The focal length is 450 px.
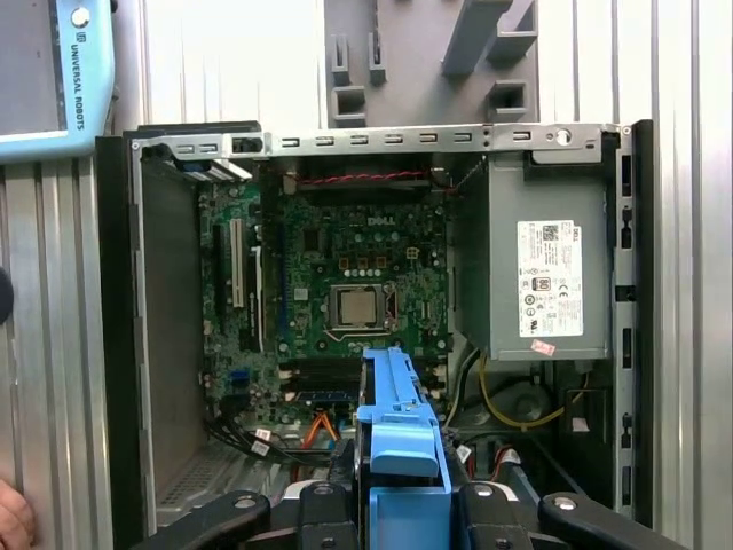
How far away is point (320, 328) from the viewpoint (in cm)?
44.8

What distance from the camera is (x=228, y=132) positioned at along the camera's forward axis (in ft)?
1.01

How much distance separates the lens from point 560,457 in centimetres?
41.3

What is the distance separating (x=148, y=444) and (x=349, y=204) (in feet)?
0.82

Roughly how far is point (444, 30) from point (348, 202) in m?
0.20

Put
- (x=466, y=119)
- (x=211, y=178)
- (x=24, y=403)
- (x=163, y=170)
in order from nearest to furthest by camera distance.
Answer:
(x=163, y=170)
(x=211, y=178)
(x=466, y=119)
(x=24, y=403)

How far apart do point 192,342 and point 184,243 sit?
0.09 meters

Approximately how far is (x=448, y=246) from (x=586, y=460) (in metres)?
0.22

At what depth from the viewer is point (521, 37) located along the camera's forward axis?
1.338 feet

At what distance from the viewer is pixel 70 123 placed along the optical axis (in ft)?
1.39

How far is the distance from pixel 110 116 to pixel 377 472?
1.515ft

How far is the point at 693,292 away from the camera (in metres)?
0.45

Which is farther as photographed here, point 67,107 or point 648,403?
point 67,107

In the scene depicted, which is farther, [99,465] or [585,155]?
[99,465]

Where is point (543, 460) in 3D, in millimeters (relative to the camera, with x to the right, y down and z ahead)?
(159, 162, 405)

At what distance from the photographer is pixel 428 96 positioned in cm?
44.9

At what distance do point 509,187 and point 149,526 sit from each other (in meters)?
0.33

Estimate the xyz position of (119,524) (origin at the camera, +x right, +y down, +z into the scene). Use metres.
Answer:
(-0.165, 0.163, 0.299)

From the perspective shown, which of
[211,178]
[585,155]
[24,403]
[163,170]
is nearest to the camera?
[585,155]

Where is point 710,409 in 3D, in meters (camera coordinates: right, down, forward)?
(0.350, 0.131, 0.455)

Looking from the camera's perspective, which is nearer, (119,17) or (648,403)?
(648,403)

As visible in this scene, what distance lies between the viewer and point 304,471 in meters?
0.41

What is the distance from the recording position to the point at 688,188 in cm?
44.9
